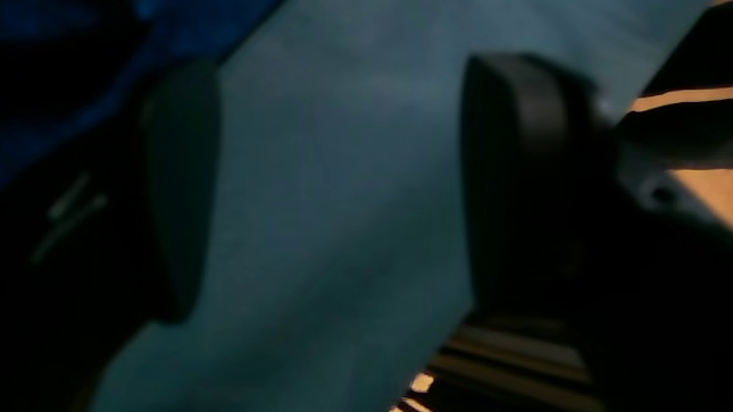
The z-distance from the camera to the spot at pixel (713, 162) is 106.0 centimeters.
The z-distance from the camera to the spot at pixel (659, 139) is 112.4 centimeters.
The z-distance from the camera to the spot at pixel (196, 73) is 10.6 centimeters.
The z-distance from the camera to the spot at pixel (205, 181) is 11.0 centimeters.
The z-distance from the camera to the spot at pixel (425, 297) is 19.3 centimeters.
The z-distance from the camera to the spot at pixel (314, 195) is 17.6 centimeters.
